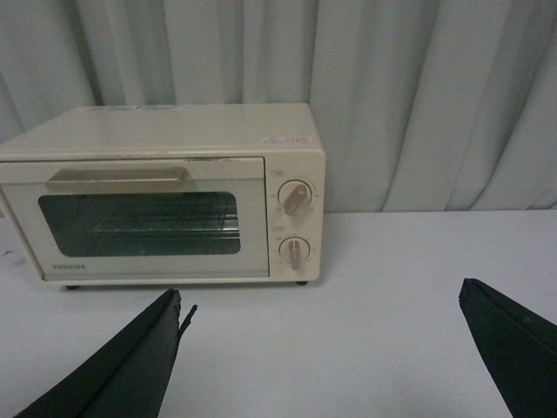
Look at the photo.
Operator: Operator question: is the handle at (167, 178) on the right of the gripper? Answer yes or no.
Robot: no
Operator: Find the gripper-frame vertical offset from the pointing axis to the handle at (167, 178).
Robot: 66mm down.
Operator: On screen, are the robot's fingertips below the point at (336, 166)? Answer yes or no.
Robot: Yes.
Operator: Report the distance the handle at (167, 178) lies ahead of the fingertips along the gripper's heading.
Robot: Approximately 223mm.
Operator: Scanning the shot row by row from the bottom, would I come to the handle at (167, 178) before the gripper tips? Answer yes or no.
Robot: No.
